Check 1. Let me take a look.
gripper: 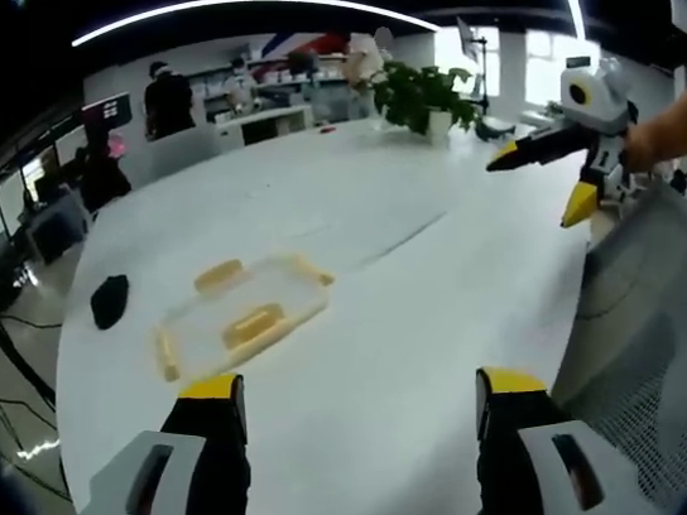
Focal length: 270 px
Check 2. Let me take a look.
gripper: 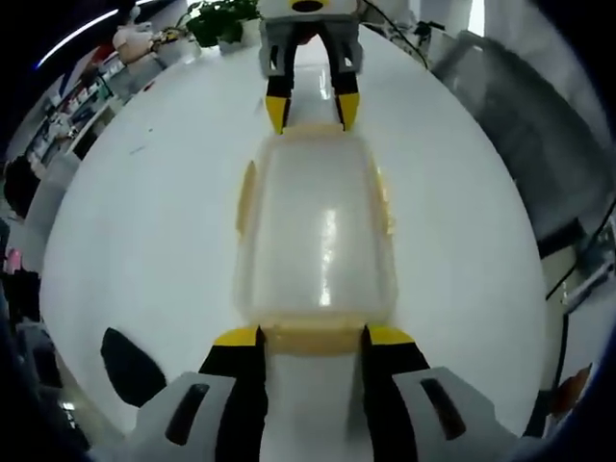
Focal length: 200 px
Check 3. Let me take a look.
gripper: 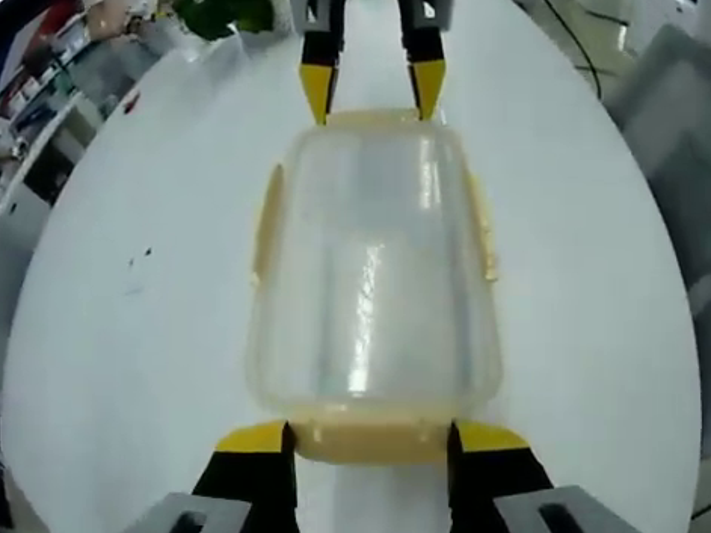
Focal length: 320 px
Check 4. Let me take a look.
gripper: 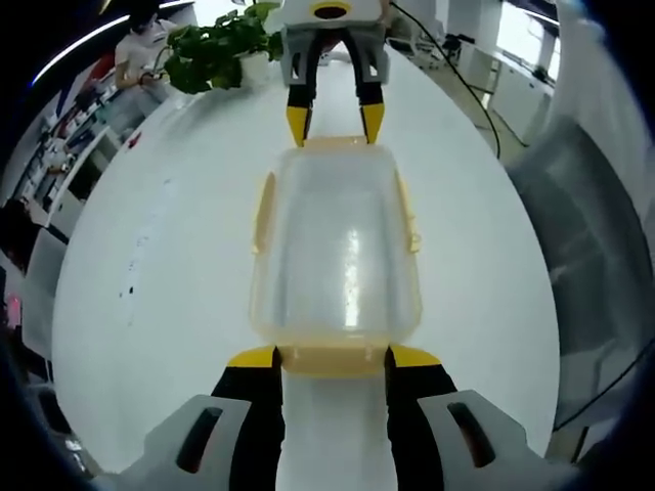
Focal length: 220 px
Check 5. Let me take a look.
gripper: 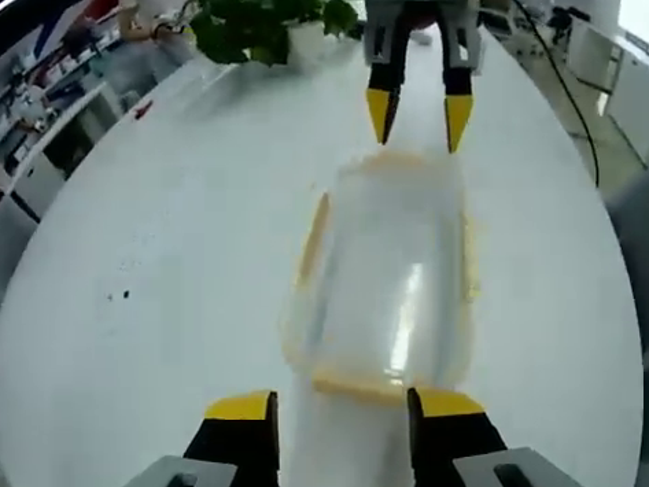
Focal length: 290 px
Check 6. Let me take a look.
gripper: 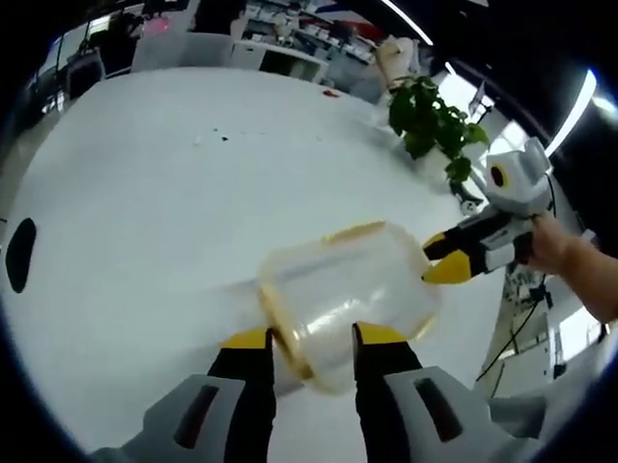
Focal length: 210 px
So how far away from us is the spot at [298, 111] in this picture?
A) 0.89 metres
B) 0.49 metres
B
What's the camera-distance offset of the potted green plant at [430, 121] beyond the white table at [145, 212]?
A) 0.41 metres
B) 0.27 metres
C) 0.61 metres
B
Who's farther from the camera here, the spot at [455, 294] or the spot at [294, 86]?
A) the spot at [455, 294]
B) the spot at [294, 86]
B
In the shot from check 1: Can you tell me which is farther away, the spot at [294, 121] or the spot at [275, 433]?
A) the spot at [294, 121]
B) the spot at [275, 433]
A
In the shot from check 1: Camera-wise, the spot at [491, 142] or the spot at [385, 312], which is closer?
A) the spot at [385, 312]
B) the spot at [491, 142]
A
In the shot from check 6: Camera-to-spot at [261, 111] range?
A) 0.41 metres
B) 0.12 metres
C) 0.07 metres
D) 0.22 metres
A
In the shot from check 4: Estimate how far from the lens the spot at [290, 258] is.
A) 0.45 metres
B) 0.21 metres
B
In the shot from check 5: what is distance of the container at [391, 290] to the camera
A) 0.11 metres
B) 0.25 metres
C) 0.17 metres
B
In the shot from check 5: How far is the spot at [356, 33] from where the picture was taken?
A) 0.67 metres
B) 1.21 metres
A
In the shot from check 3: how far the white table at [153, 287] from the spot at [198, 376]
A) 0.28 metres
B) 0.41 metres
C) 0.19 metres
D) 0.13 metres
D
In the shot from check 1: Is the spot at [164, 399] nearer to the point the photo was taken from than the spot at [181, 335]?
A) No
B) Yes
B
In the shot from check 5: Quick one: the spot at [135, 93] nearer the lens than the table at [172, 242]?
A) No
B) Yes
A
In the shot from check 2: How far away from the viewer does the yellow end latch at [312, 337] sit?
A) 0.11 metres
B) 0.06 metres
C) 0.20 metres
A
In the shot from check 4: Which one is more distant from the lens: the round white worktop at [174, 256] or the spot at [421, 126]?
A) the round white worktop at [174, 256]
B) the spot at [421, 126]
B
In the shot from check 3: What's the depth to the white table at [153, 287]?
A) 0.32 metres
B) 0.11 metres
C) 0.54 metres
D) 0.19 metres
A
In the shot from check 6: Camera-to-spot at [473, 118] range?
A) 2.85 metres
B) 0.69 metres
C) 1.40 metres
C
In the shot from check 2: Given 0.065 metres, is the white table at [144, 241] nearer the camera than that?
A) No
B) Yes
A
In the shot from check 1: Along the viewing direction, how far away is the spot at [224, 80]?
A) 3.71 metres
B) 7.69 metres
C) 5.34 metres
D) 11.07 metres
A
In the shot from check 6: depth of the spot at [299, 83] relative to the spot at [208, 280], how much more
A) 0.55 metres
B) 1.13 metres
A
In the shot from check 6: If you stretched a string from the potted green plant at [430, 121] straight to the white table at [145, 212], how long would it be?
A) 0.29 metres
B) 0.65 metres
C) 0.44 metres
B
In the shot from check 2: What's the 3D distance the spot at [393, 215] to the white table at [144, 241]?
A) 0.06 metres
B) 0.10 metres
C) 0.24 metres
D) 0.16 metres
C
